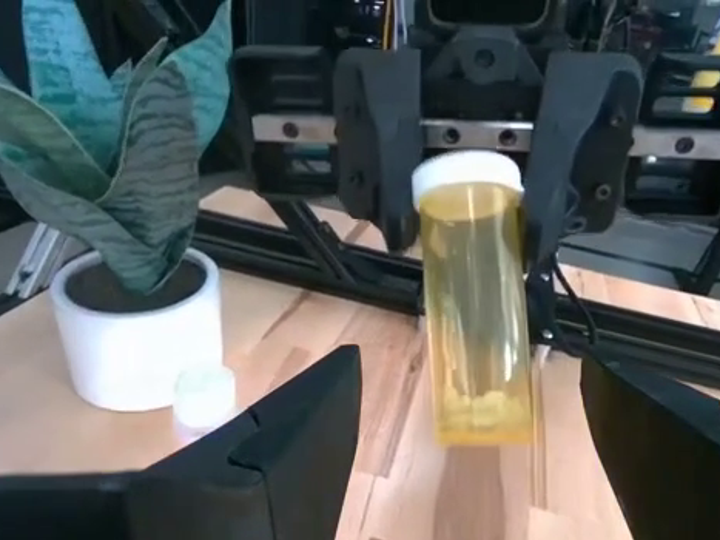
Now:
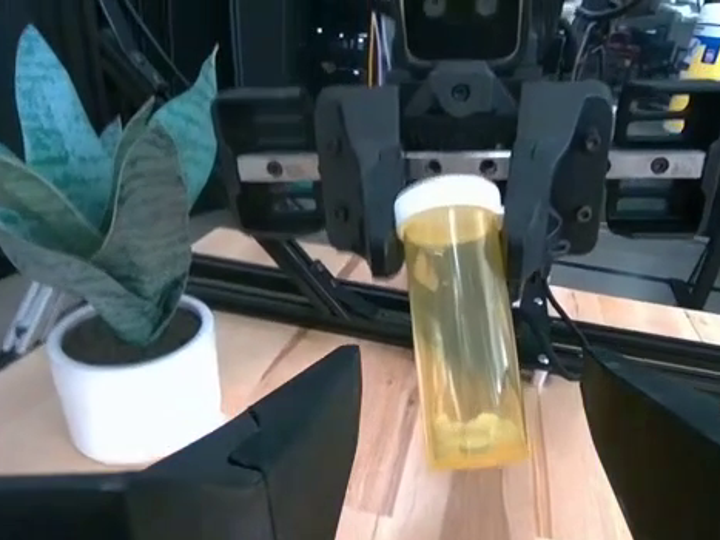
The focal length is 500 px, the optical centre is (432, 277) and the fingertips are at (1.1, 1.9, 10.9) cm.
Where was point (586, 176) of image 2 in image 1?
[608, 153]
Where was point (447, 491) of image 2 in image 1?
[445, 456]
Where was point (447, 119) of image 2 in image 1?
[468, 86]
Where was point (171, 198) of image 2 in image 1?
[181, 143]
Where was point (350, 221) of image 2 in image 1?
[365, 188]
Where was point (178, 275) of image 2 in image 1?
[184, 225]
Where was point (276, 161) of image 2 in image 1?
[292, 122]
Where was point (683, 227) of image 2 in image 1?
[702, 210]
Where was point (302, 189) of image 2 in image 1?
[317, 151]
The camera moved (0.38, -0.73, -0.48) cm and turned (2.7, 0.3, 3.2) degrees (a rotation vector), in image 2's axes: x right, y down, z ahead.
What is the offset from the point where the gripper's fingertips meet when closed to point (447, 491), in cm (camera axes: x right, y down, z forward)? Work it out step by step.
In image 1: (445, 456)
Lens distortion: small
With the camera's turn undone = (445, 456) rotated by (-2.7, -0.3, -3.2) degrees = (453, 482)
Disparity in y = 482 - 491 = -9 px, too small to triangulate
Depth ≈ 32.6 cm
Right of the camera = (x - centre x) * depth / focal length = (447 - 432) * 32.6 / 500 = 1.0 cm
Down from the camera = (y - centre y) * depth / focal length = (491 - 277) * 32.6 / 500 = 14.0 cm
Offset = (right, down, depth) - fingertips = (1.0, 14.0, 32.6) - (1.1, 1.9, 10.9) = (-0.1, 12.1, 21.7) cm
Would the fingertips close on that exact spot? no
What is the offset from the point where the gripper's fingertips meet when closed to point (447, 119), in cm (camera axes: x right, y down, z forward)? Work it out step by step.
In image 1: (468, 86)
Lens distortion: small
With the camera's turn undone = (468, 86) rotated by (-2.7, -0.3, -3.2) degrees = (455, 111)
Disparity in x = 455 - 447 = 8 px, too small to triangulate
Depth ≈ 18.8 cm
Right of the camera = (x - centre x) * depth / focal length = (447 - 432) * 18.8 / 500 = 0.6 cm
Down from the camera = (y - centre y) * depth / focal length = (119 - 277) * 18.8 / 500 = -5.9 cm
Offset = (right, down, depth) - fingertips = (0.6, -5.9, 18.8) - (1.1, 1.9, 10.9) = (-0.5, -7.8, 7.9) cm
Would the fingertips close on that exact spot? no
